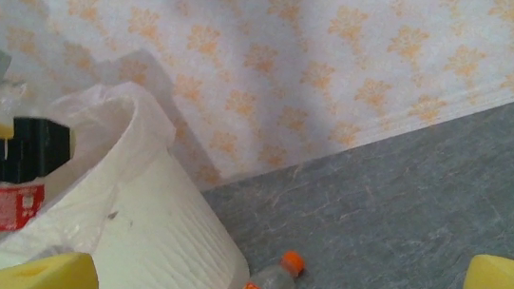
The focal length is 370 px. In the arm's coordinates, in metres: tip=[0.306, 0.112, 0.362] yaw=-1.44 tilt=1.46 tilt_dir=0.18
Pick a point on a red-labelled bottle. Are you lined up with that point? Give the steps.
Red-labelled bottle: at (6, 206)
Spot straight below the gripper: below the picture
Error right in the picture ~ -0.342 m
Error up in the picture ~ 0.222 m
Picture right, in the arm's axes = (cos(yaw), sin(yaw)) = (cos(-1.44), sin(-1.44)) = (0.130, -0.991)
Picture up, in the arm's axes = (-sin(yaw), cos(yaw)) = (0.991, 0.130)
Move = error right * picture right + error up * picture up = -0.342 * (0.130, -0.991) + 0.222 * (0.991, 0.130) = (0.176, 0.368) m
Goal = tip + move = (0.306, 0.112) + (0.176, 0.368) = (0.482, 0.480) m
Length of the move = sqrt(0.176**2 + 0.368**2) = 0.408 m
Lined up (within 0.02 m)? 0.408 >= 0.02, so no
